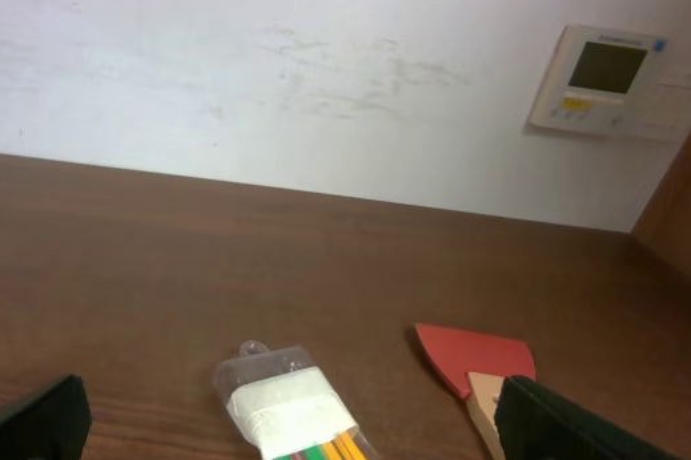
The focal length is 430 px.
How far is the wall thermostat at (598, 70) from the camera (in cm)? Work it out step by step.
True span ~ 12.7 cm
Edges: (590, 132), (605, 29)
Apparent span = sqrt((605 - 590)**2 + (132 - 29)**2) = 104 px
Depth = focal length * true span / apparent span = 430 * 12.7 / 104 = 52.5 cm
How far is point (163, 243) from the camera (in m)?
0.460
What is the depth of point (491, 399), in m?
0.311
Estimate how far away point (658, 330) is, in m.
0.448
